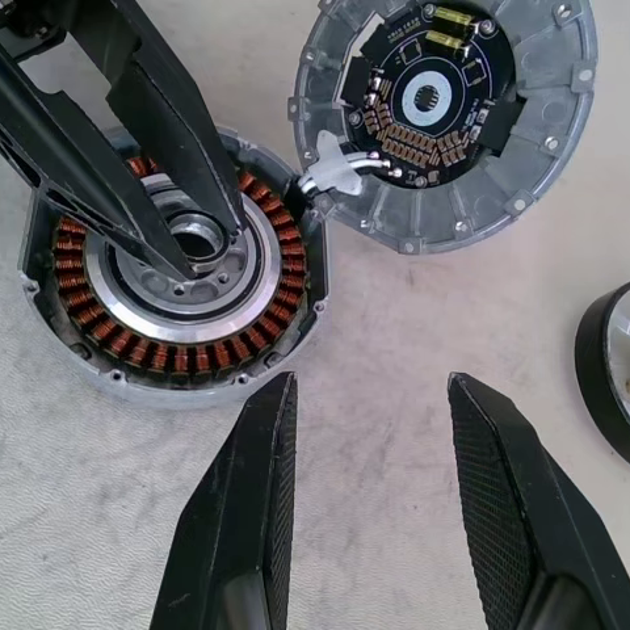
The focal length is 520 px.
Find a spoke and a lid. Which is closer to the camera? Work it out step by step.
Spoke: pixel (620, 322), depth ≈ 21.2 cm
Lid: pixel (469, 97), depth ≈ 14.6 cm
Depths: 14.6 < 21.2
Closer: lid
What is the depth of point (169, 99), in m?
0.13
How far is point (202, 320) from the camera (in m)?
0.15
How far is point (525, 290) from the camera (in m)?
0.22
